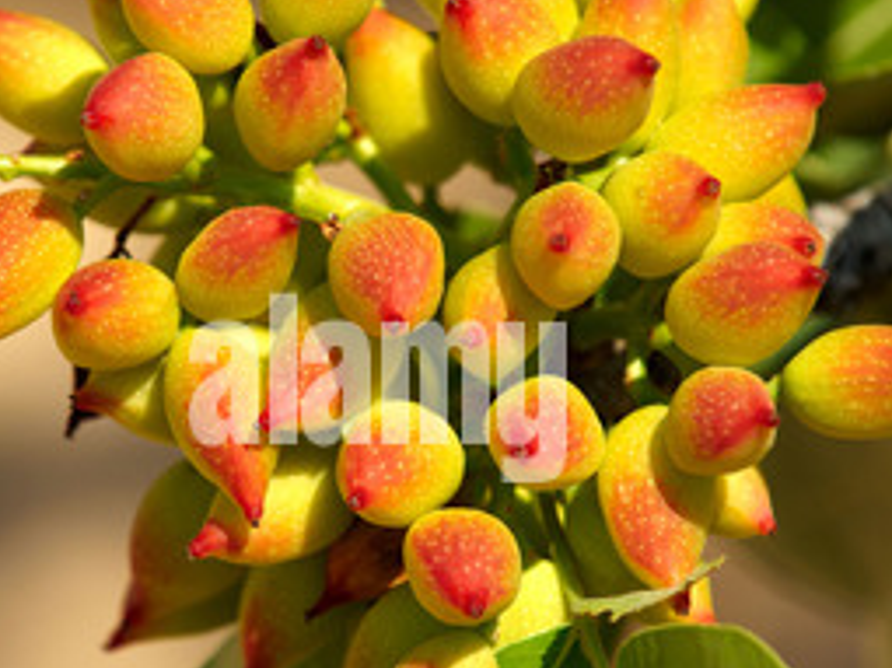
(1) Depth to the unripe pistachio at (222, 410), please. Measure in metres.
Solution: approximately 0.295 metres
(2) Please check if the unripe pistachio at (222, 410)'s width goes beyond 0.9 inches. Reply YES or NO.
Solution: NO
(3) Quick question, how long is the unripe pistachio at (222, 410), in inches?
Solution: approximately 0.9 inches
